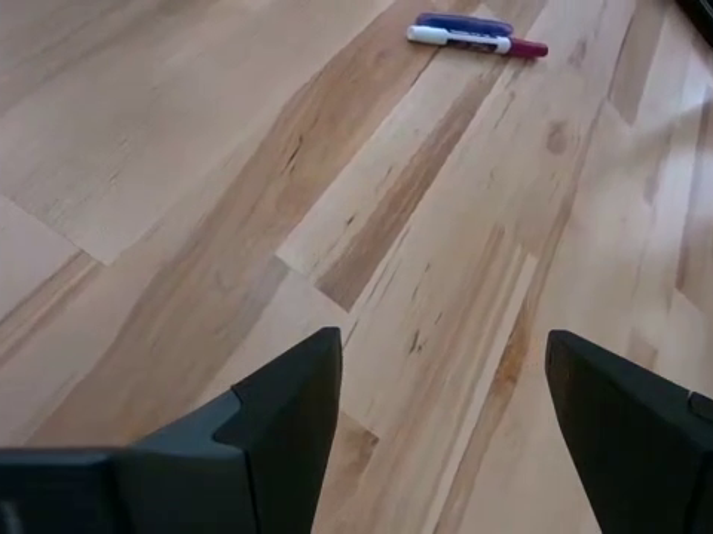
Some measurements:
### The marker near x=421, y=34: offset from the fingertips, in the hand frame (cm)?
0 to the left, 9 up, 25 forward

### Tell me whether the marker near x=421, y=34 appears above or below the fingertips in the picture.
above

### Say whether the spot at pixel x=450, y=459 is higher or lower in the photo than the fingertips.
lower

